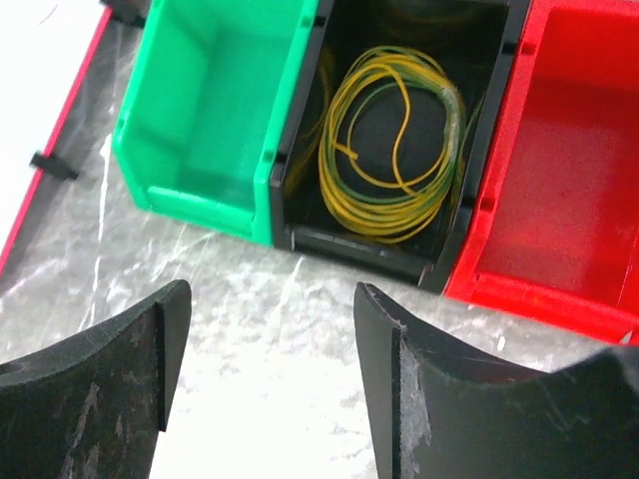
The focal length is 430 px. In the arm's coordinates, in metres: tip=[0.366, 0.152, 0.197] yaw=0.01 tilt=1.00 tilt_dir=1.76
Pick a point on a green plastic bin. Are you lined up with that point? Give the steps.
Green plastic bin: at (220, 57)
Going straight down, the gripper lands at: (348, 287)
Gap right in the image ≈ -0.106 m
Gap up in the image ≈ 0.197 m
Image right, in the arm's axes = (cos(yaw), sin(yaw)) = (cos(0.01), sin(0.01)) = (1.000, 0.010)
Image up, in the arm's axes = (-sin(yaw), cos(yaw)) = (-0.010, 1.000)
Move = gap right × image right + gap up × image up = -0.106 × (1.000, 0.010) + 0.197 × (-0.010, 1.000) = (-0.108, 0.196) m
New position = tip + move = (0.366, 0.152) + (-0.108, 0.196) = (0.258, 0.348) m
Length of the move = √((-0.108)² + 0.196²) = 0.224 m
Lined up (within 0.02 m)? 0.224 ≥ 0.02, so no
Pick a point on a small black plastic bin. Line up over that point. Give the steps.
Small black plastic bin: at (469, 42)
Going straight down, the gripper lands at: (348, 287)
Gap right in the image ≈ 0.090 m
Gap up in the image ≈ 0.164 m
Image right, in the arm's axes = (cos(yaw), sin(yaw)) = (cos(0.01), sin(0.01)) = (1.000, 0.010)
Image up, in the arm's axes = (-sin(yaw), cos(yaw)) = (-0.010, 1.000)
Move = gap right × image right + gap up × image up = 0.090 × (1.000, 0.010) + 0.164 × (-0.010, 1.000) = (0.088, 0.165) m
New position = tip + move = (0.366, 0.152) + (0.088, 0.165) = (0.454, 0.317) m
Length of the move = √(0.088² + 0.165²) = 0.187 m
Lined up before the move (within 0.02 m)? 0.187 ≥ 0.02, so no
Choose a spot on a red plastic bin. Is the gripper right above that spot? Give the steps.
Red plastic bin: at (581, 258)
Going straight down, the gripper lands at: (348, 287)
Gap right in the image ≈ 0.158 m
Gap up in the image ≈ 0.019 m
Image right, in the arm's axes = (cos(yaw), sin(yaw)) = (cos(0.01), sin(0.01)) = (1.000, 0.010)
Image up, in the arm's axes = (-sin(yaw), cos(yaw)) = (-0.010, 1.000)
Move = gap right × image right + gap up × image up = 0.158 × (1.000, 0.010) + 0.019 × (-0.010, 1.000) = (0.158, 0.021) m
New position = tip + move = (0.366, 0.152) + (0.158, 0.021) = (0.524, 0.173) m
Length of the move = √(0.158² + 0.021²) = 0.159 m
Lined up (within 0.02 m)? 0.159 ≥ 0.02, so no
